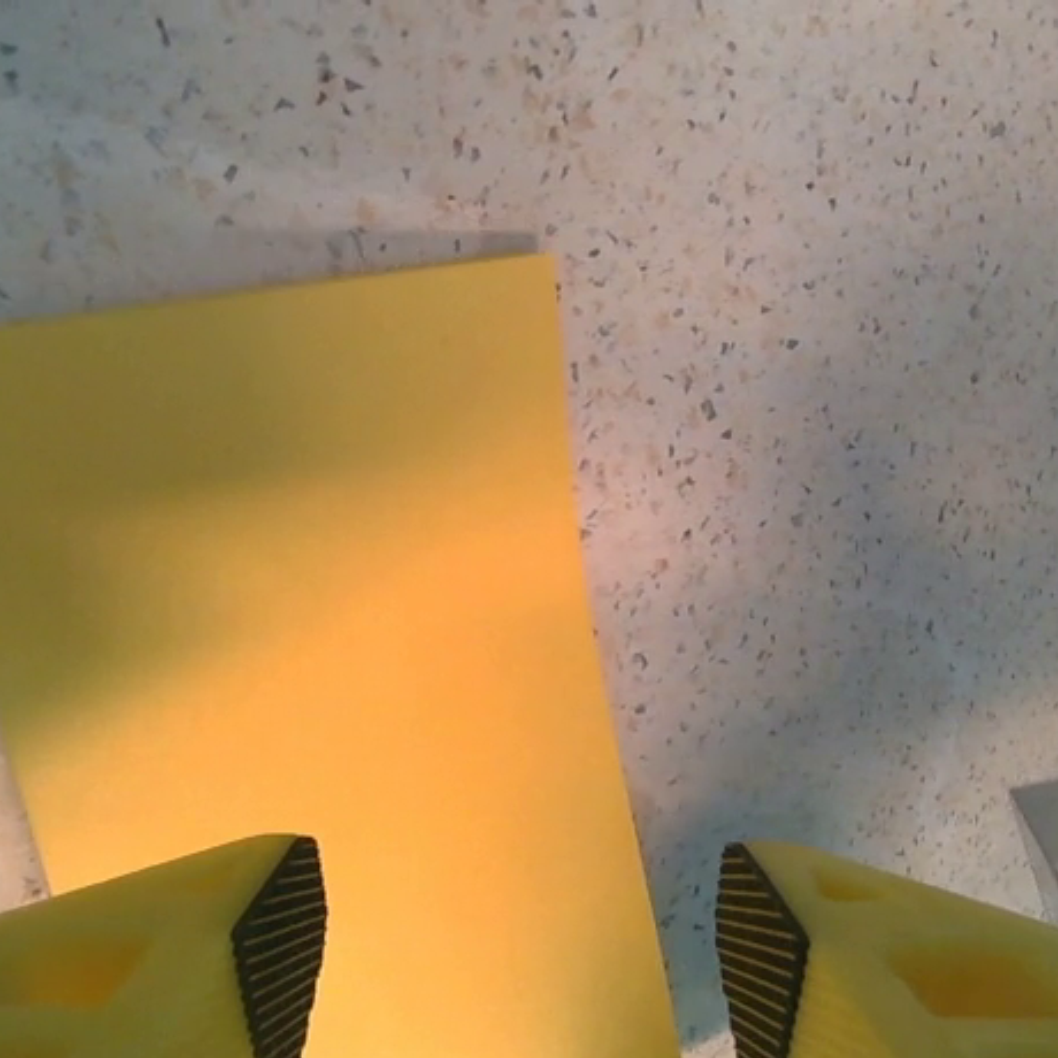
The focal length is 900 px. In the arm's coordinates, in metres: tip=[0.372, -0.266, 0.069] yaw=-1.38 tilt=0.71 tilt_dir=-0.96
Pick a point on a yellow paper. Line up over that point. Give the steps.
Yellow paper: at (279, 645)
Going straight down, the gripper lands at: (294, 714)
Gap right in the image ≈ -0.002 m
Gap up in the image ≈ 0.012 m
Image right, in the arm's axes = (cos(yaw), sin(yaw)) = (cos(-1.38), sin(-1.38)) = (0.190, -0.982)
Image up, in the arm's axes = (-sin(yaw), cos(yaw)) = (0.982, 0.190)
Move = gap right * image right + gap up * image up = -0.002 * (0.190, -0.982) + 0.012 * (0.982, 0.190) = (0.011, 0.004) m
Target = tip + move = (0.372, -0.266) + (0.011, 0.004) = (0.383, -0.262) m
Length of the move = sqrt(0.011^2 + 0.004^2) = 0.012 m
Lined up to begin with (within 0.02 m)? 0.012 < 0.02, so yes
